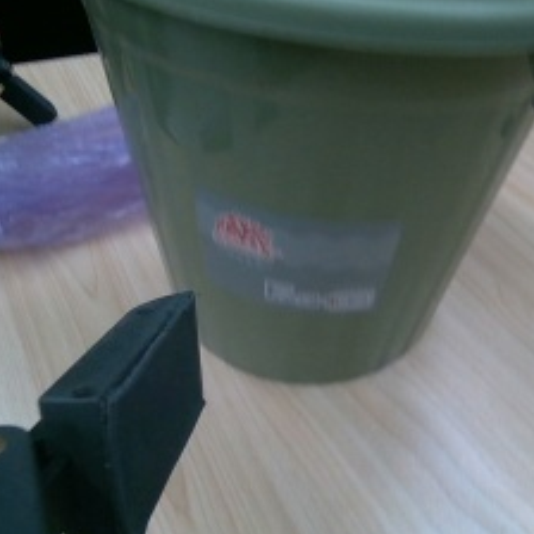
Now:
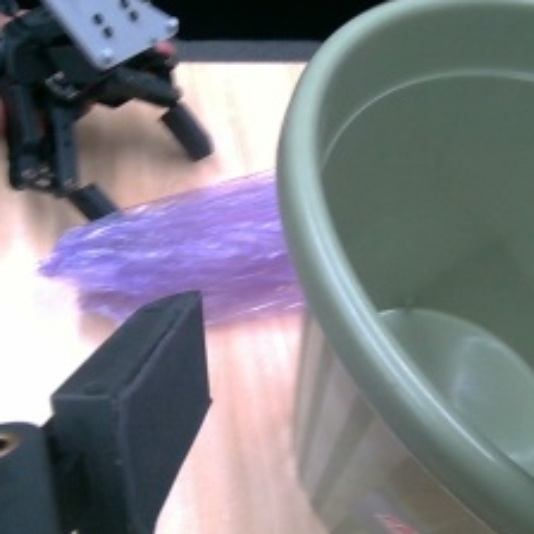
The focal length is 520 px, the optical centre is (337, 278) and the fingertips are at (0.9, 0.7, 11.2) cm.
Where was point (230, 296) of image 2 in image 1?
[92, 206]
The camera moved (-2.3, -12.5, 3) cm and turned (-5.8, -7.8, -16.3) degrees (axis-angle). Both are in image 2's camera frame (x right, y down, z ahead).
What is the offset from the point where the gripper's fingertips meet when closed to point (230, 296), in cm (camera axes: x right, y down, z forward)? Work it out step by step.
Same point in image 1: (92, 206)
Lens distortion: small
Corrected for the turn = (92, 206) rotated by (5.8, 7.8, 16.3) degrees = (204, 102)
Shift in y = 102 - 296 = -194 px
Pixels from centre = 102 - 278 = -176 px
Depth = (focal length * move down - pixels from centre * move ahead) / shift = (520 * (-12.5) - (-176) * 3) / (-194) = (-6500 - (-528)) / (-194) = -5972 / (-194) = 30.8 cm
Right of the camera = (x - centre x) * depth / focal length = (230 - 337) * 30.8 / 520 = -6.3 cm
Down from the camera = (y - centre y) * depth / focal length = (296 - 278) * 30.8 / 520 = 1.1 cm
Offset = (right, down, depth) - fingertips = (-6.3, 1.1, 30.8) - (0.9, 0.7, 11.2) = (-7.2, 0.4, 19.6) cm
If I closed now, would that point be between the fingertips? no
